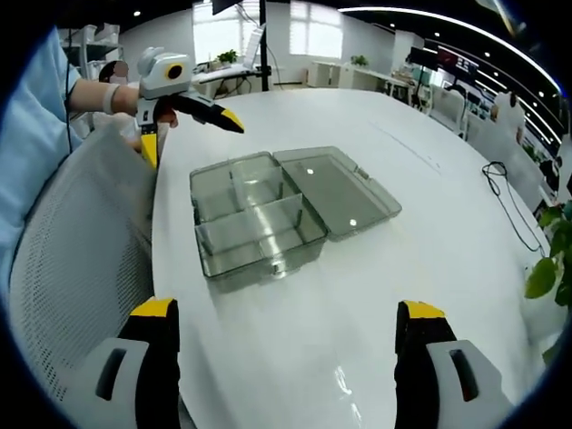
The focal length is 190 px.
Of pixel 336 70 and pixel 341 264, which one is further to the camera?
pixel 336 70

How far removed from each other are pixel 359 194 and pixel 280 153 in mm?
126

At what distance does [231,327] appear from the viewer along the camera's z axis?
0.152 m

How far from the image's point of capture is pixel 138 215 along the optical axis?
25.0cm

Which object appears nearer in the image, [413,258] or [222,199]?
[413,258]

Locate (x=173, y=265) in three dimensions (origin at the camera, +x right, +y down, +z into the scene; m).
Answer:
(-0.131, 0.059, 0.192)

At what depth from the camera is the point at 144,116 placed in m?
0.178

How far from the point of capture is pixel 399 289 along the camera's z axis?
0.174m

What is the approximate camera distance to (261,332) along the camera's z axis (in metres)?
0.151

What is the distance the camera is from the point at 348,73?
9.218ft

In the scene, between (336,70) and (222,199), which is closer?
(222,199)

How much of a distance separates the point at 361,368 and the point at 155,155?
31.1 cm

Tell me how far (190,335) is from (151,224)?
8.22 inches

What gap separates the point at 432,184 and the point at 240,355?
421 mm

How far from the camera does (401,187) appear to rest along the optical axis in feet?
0.955

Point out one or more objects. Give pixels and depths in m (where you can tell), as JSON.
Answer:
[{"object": "box", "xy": [256, 224], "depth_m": 0.200}, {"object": "mesh chair", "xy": [80, 259]}]

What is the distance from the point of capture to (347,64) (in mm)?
2949

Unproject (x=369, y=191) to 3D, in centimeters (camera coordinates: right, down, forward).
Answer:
(11.2, -3.2, 24.2)
